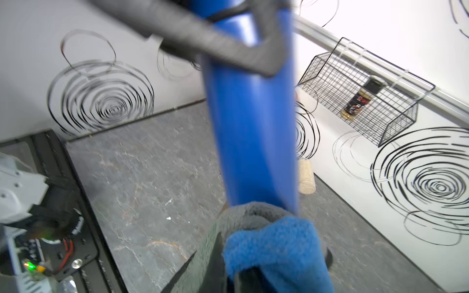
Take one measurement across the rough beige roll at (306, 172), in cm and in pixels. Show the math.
Actual size ≈ 13.1 cm
Opposite edges: (306, 159), (307, 194)
Size in the image = √((307 − 306)² + (194 − 159)²) = 35 px
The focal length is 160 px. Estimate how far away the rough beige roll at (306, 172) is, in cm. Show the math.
Depth = focal length × actual size ÷ size in the image = 160 × 13.1 ÷ 35 = 59.9 cm
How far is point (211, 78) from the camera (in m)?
0.091
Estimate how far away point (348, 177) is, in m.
0.663
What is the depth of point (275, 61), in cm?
7.8
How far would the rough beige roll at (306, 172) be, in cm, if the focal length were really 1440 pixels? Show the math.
Depth = focal length × actual size ÷ size in the image = 1440 × 13.1 ÷ 35 = 539.0 cm
